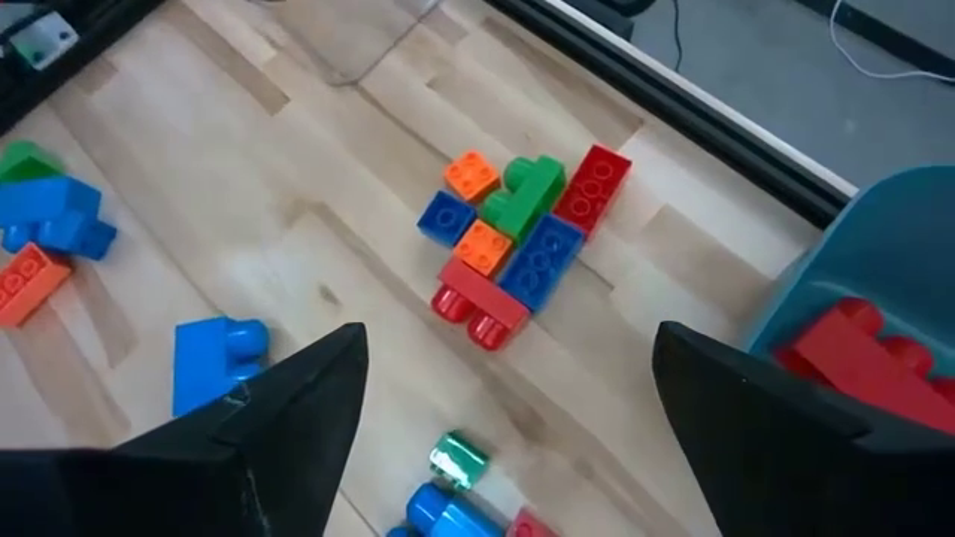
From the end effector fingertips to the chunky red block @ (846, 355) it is 0.266 m.
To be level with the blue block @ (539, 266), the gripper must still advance 0.218 m.
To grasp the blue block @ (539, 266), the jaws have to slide right.
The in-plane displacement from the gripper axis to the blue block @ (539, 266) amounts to 0.033 m right and 0.063 m down.
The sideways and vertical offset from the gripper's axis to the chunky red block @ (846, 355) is 0.203 m right and 0.091 m down.
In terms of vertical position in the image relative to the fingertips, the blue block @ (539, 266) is further up.
